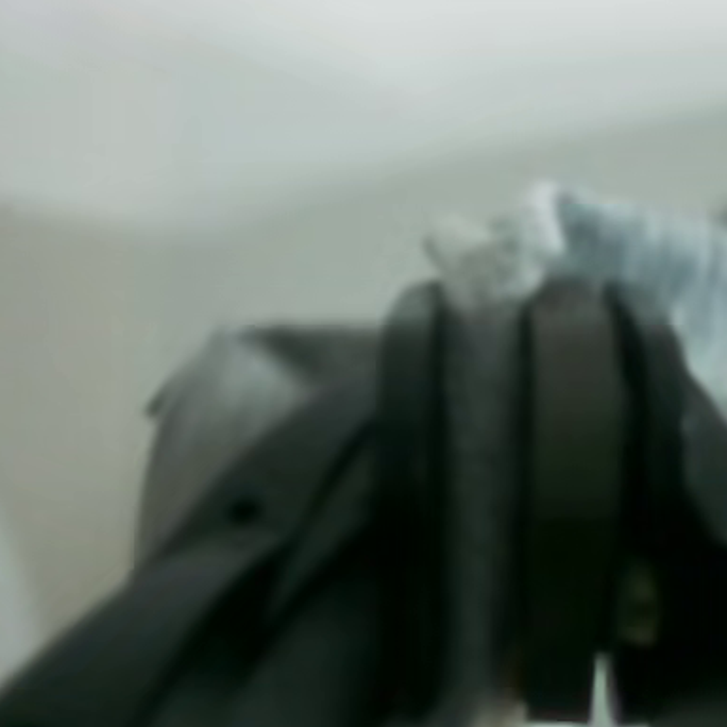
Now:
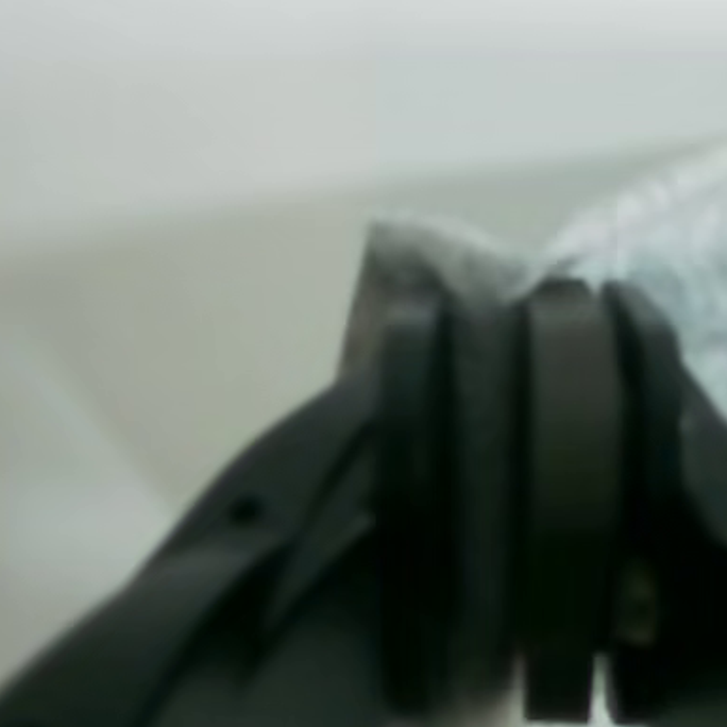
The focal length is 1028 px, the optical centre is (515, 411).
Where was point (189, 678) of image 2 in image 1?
on the gripper
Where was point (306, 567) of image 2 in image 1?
on the gripper
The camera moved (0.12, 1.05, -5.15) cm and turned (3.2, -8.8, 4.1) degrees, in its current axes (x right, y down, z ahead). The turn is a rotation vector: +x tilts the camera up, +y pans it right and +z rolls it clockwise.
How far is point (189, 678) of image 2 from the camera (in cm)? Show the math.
In image 1: it moves with the camera, so can't triangulate
Depth by eye ~ 6.8 cm
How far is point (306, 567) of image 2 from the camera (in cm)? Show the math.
In image 1: it moves with the camera, so can't triangulate
Depth by eye ~ 8.2 cm
